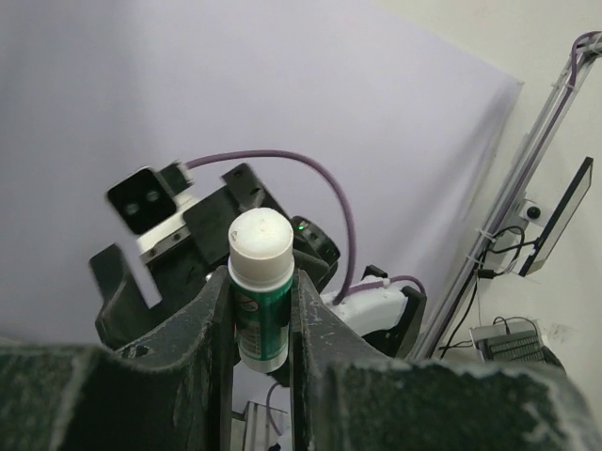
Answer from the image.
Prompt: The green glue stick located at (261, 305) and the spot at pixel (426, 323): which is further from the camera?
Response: the spot at pixel (426, 323)

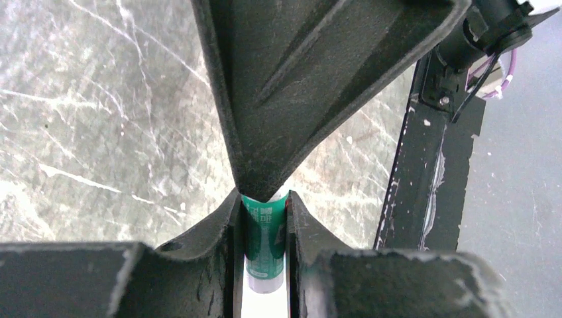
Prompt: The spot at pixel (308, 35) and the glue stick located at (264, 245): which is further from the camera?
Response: the glue stick located at (264, 245)

